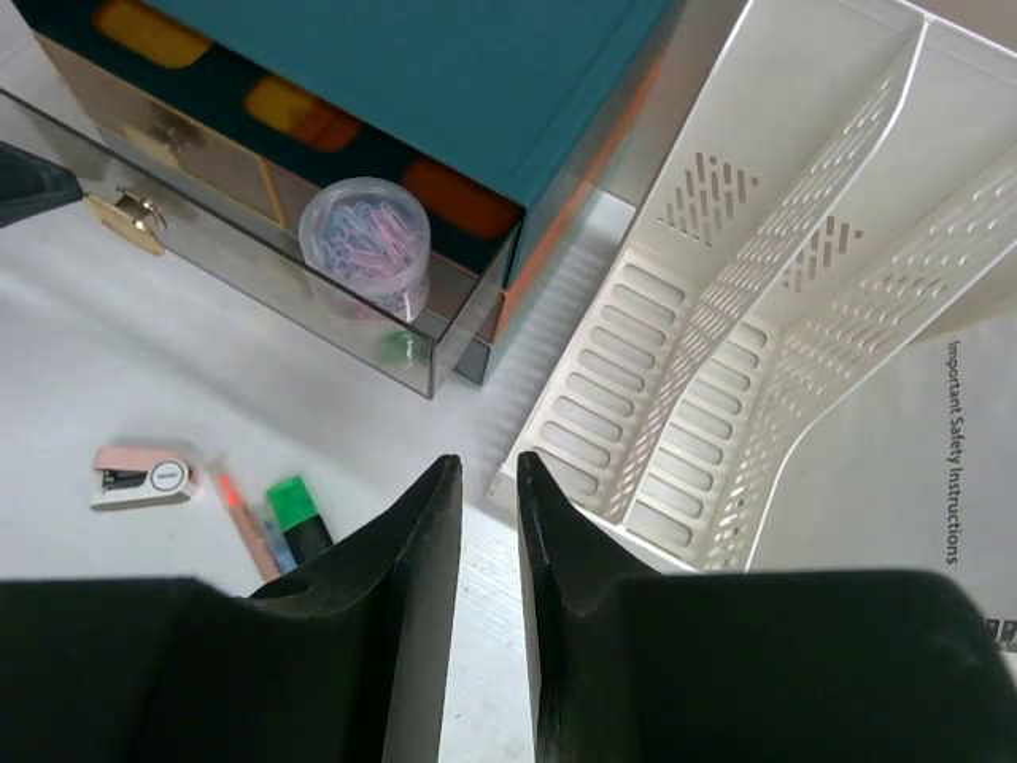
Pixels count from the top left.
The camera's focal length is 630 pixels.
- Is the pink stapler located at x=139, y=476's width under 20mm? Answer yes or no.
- No.
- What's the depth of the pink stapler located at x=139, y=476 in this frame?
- 41.6cm.
